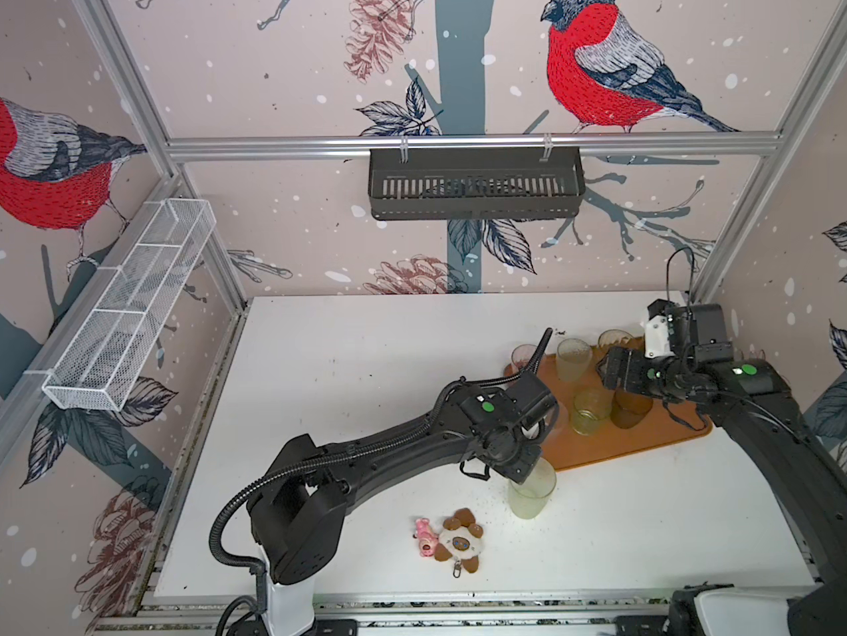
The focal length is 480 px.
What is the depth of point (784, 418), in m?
0.498
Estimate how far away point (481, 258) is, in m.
1.193
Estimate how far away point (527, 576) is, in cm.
80.8
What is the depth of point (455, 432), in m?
0.554
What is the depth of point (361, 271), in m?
1.218
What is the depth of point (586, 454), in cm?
94.1
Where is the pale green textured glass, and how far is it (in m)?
(573, 355), 1.058 m
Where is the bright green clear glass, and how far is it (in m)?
(591, 409), 0.993 m
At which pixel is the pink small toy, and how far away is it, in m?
(427, 539), 0.814 m
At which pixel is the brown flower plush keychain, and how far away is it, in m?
(460, 536), 0.826 m
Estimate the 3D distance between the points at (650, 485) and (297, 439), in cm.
71.8
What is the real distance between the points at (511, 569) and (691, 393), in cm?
45.3
